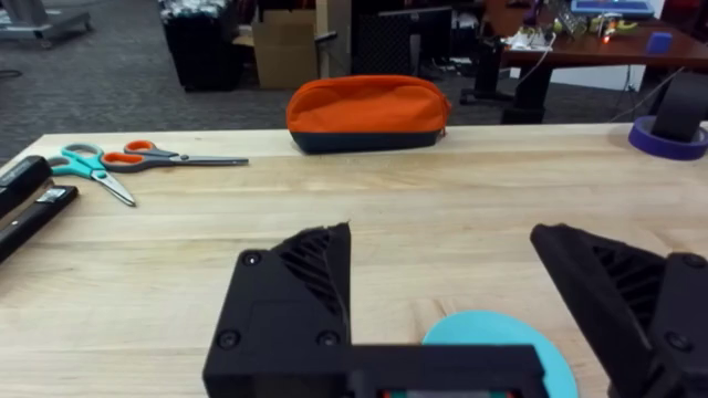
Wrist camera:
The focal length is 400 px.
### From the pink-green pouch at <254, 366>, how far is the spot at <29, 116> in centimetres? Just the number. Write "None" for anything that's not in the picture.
None

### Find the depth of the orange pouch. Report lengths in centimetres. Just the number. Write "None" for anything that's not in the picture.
57.9

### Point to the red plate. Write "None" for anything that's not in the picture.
None

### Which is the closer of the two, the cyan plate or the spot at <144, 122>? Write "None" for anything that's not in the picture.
cyan plate

